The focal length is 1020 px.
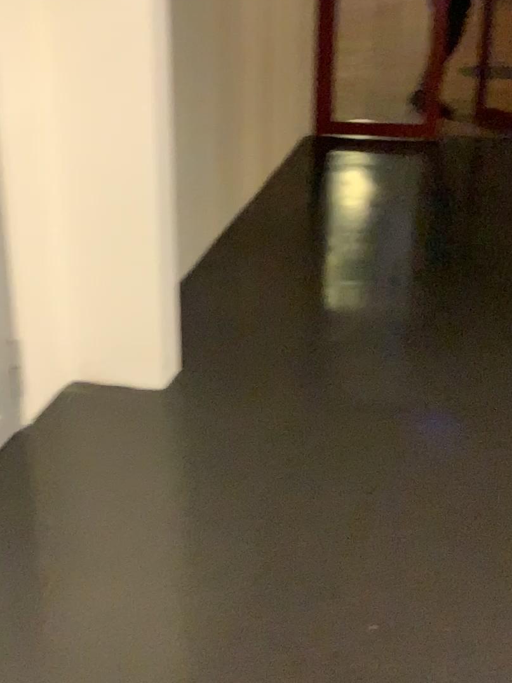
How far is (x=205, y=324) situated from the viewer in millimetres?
3668

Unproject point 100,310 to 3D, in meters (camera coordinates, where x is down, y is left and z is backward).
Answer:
(-0.10, 0.49, -3.21)

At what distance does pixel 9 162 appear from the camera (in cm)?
274

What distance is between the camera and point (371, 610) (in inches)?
89.7

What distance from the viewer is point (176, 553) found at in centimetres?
246

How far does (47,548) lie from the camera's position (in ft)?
8.13

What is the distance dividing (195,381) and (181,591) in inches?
40.5

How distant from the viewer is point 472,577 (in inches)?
93.9

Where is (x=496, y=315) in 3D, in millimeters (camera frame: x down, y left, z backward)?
(-99, -894, -3812)

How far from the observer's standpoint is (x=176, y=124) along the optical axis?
2989mm

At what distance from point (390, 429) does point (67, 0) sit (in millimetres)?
1520

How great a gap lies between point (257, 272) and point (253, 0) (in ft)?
4.18

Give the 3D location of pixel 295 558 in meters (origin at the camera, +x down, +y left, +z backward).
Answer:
(0.51, -0.09, -2.44)

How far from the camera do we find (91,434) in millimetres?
2965

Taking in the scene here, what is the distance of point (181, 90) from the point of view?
3.07 metres
